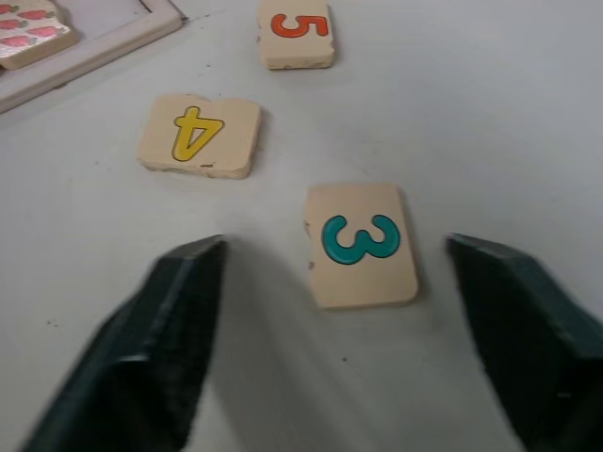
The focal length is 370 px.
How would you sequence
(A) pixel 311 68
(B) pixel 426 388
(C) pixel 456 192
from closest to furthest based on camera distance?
(B) pixel 426 388 → (C) pixel 456 192 → (A) pixel 311 68

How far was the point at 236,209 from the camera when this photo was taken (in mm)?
108

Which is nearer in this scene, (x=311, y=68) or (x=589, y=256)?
(x=589, y=256)

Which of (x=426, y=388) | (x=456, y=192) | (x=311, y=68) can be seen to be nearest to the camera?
(x=426, y=388)

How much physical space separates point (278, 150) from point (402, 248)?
0.160 feet

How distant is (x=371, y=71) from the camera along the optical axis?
0.428ft

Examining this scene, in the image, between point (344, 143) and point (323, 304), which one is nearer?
point (323, 304)

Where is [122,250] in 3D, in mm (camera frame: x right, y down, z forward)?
(-50, 8, 103)

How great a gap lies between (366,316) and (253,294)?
3.0cm

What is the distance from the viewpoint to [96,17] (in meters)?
0.143

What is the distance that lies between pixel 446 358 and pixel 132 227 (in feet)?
0.302

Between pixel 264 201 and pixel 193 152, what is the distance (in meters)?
0.027

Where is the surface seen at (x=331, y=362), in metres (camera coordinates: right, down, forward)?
(0.008, 0.034, 0.090)

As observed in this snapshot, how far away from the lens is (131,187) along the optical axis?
0.112 m

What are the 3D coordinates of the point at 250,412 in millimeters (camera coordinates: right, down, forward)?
(-12, 44, 85)

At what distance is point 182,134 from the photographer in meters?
0.115

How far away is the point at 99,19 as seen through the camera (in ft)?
0.468

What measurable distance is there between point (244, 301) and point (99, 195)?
57mm

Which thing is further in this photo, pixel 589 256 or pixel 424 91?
pixel 424 91

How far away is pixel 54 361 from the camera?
0.298 ft

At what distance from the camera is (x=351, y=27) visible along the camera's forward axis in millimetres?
140

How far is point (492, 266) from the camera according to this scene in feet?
0.268
